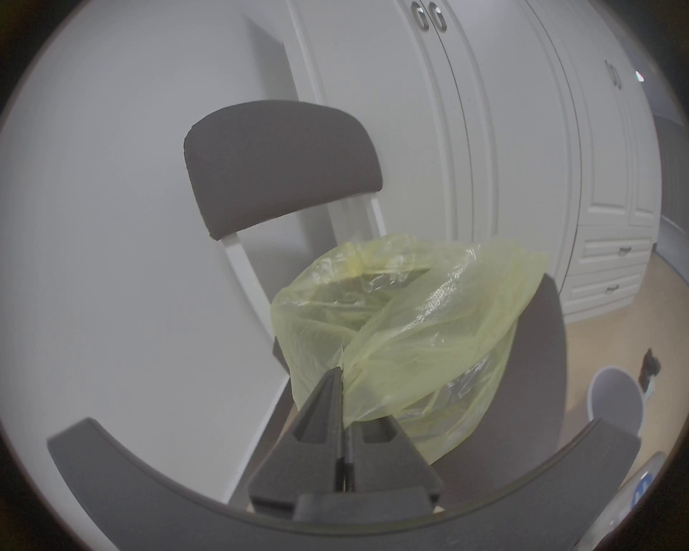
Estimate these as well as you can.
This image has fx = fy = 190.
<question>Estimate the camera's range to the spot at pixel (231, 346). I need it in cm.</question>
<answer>That's 41 centimeters.</answer>
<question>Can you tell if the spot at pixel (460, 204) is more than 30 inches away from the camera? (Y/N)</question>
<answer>N</answer>
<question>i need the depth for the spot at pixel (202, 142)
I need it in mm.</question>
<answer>169 millimeters, roughly.</answer>
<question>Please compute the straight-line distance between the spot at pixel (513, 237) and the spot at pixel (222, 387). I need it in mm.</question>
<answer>Around 873 millimeters, point to point.</answer>
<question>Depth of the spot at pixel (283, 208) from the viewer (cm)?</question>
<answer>That's 26 centimeters.</answer>
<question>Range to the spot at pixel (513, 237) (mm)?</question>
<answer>Depth: 413 millimeters.</answer>
